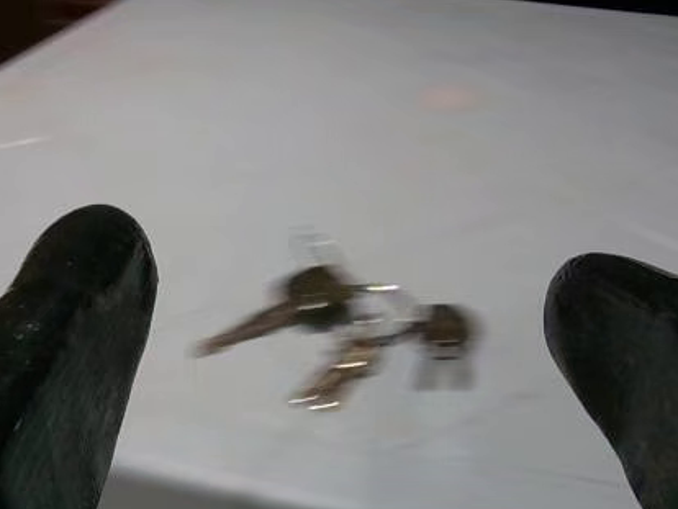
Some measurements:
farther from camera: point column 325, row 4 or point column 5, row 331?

Point column 325, row 4

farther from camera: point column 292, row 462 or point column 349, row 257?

Point column 349, row 257

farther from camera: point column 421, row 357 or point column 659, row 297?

Point column 421, row 357

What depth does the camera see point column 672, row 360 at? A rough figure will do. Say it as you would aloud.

Seventy-seven millimetres

